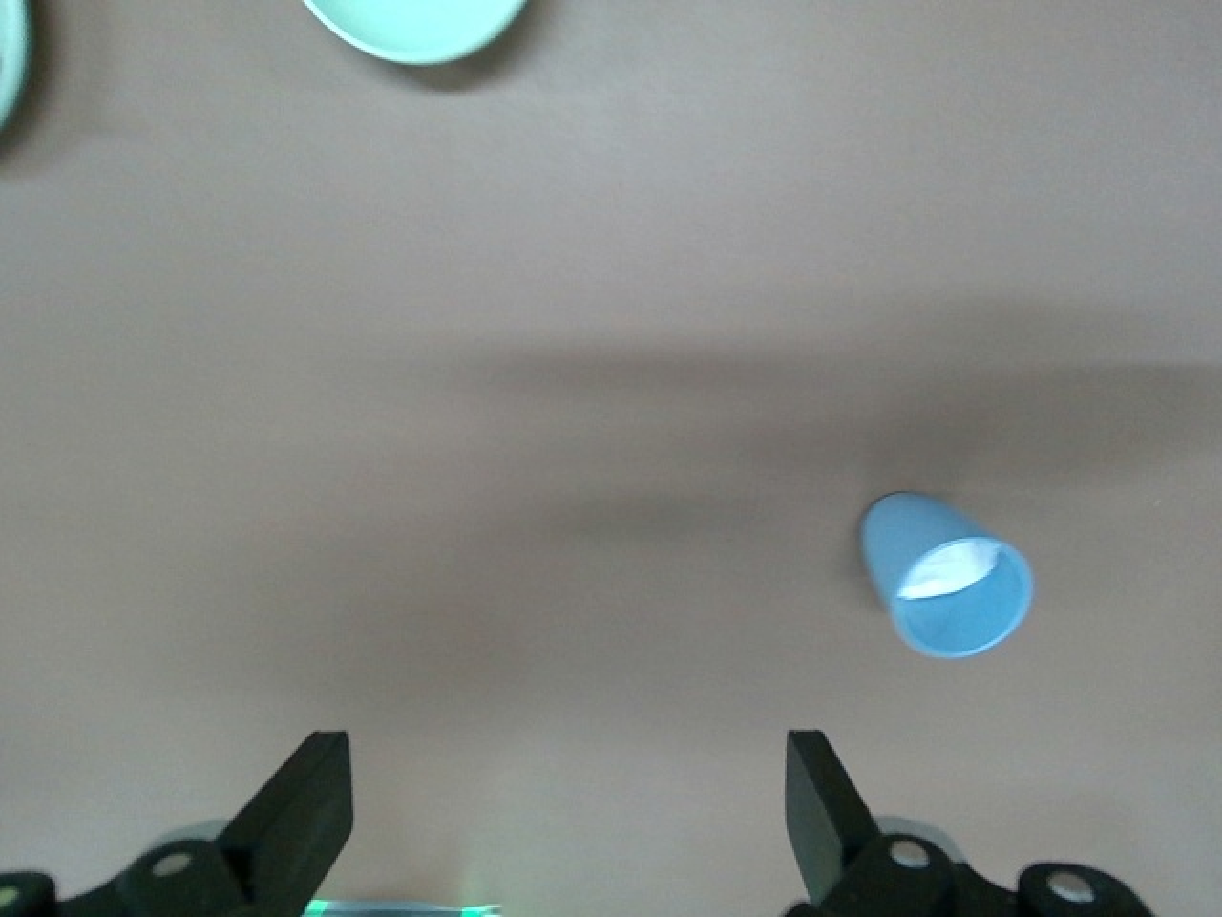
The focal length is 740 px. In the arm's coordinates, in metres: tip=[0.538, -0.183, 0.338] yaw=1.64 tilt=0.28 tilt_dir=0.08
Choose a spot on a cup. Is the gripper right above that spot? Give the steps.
Cup: at (969, 591)
Where the gripper would land: (598, 373)
Error right in the picture ≈ 0.241 m
Error up in the picture ≈ -0.136 m
Picture right, in the arm's axes = (cos(yaw), sin(yaw)) = (cos(1.64), sin(1.64)) = (-0.069, 0.998)
Picture up, in the arm's axes = (-sin(yaw), cos(yaw)) = (-0.998, -0.069)
Move = error right × picture right + error up × picture up = 0.241 × (-0.069, 0.998) + (-0.136) × (-0.998, -0.069) = (0.119, 0.250) m
New position = tip + move = (0.538, -0.183) + (0.119, 0.250) = (0.657, 0.067) m
Length of the move = √(0.119² + 0.250²) = 0.277 m
Lined up (within 0.02 m)? 0.277 ≥ 0.02, so no
